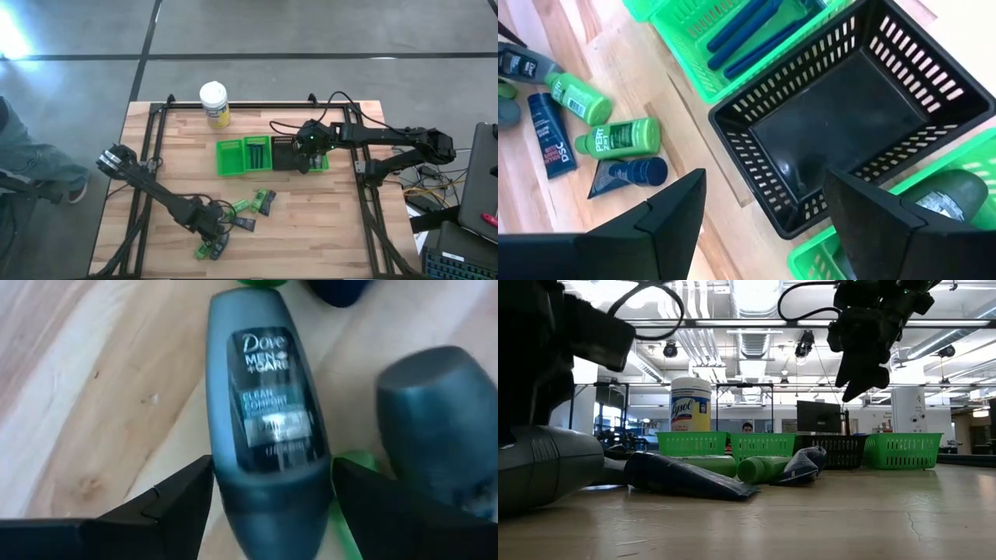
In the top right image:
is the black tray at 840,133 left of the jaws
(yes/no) No
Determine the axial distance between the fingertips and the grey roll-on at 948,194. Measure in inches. Approximately 2.0 inches.
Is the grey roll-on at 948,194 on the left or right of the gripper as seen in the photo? Right, that's it.
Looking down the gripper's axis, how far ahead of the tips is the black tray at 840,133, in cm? The black tray at 840,133 is 11.1 centimetres ahead.
